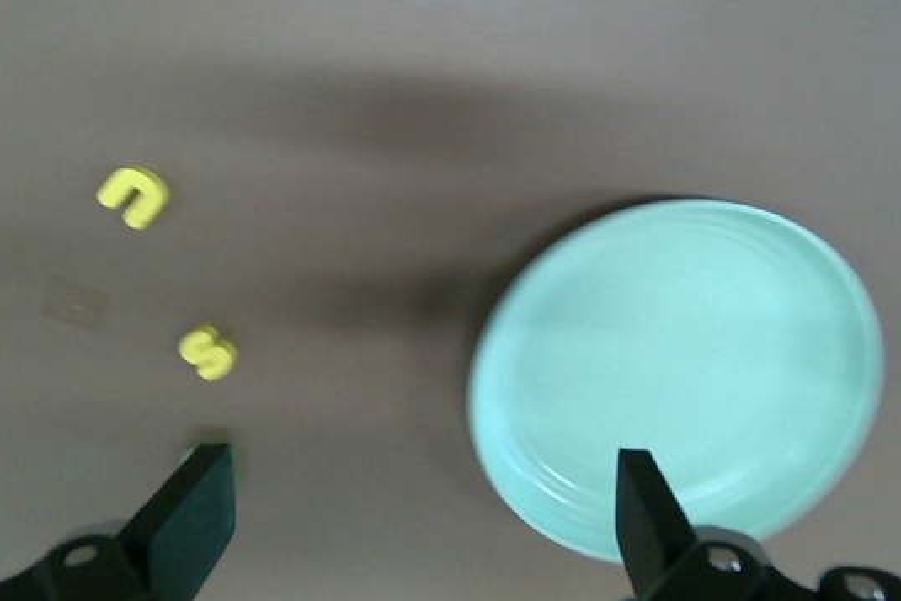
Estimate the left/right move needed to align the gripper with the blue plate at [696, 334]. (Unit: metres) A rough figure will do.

It comes to 0.12 m right.

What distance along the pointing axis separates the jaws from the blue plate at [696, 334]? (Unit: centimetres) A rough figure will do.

16 cm more.

